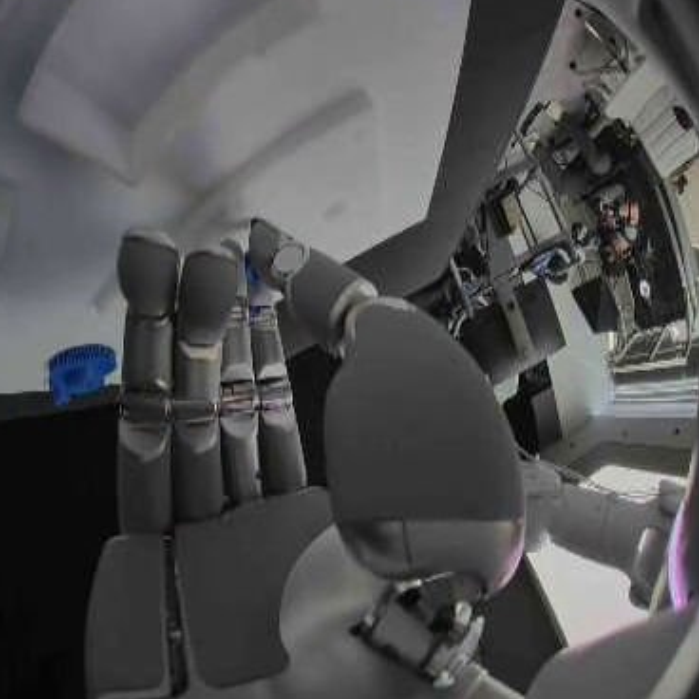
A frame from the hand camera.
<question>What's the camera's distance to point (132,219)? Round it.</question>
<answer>8 centimetres.</answer>
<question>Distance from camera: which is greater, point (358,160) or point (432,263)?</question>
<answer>Point (432,263).</answer>
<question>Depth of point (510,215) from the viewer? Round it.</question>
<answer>106 centimetres.</answer>
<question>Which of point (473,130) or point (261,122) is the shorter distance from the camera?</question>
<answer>Point (261,122).</answer>
